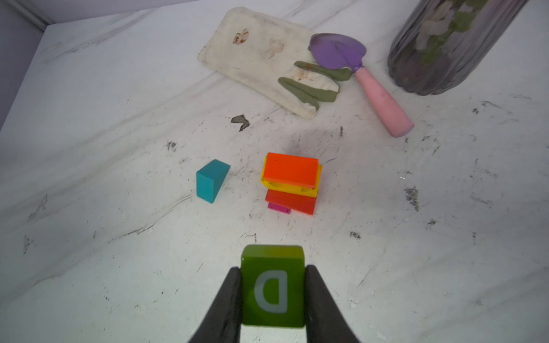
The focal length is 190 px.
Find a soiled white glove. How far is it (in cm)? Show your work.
Location: (261, 59)
Opposite edges: (258, 92), (295, 23)
Size in pixels = sqrt((295 - 258)**2 + (92 - 23)**2) = 78 px
Real size ~ 13.5 cm
Distance from the camera = focal length * real size / size in pixels = 190 * 13.5 / 78 = 32.9 cm
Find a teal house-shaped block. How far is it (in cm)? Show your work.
Location: (211, 183)
Opposite edges: (196, 173), (221, 185)
Size in pixels = sqrt((221 - 196)**2 + (185 - 173)**2) = 28 px
Real size ~ 3.7 cm
Distance from the camera = focal length * real size / size in pixels = 190 * 3.7 / 28 = 25.1 cm
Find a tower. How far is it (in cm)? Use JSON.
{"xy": [291, 181], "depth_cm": 18.3}
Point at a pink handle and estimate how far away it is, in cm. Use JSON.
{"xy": [380, 101], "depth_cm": 25.2}
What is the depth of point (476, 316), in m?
0.199
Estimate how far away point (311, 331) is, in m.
0.074
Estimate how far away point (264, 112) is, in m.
0.306
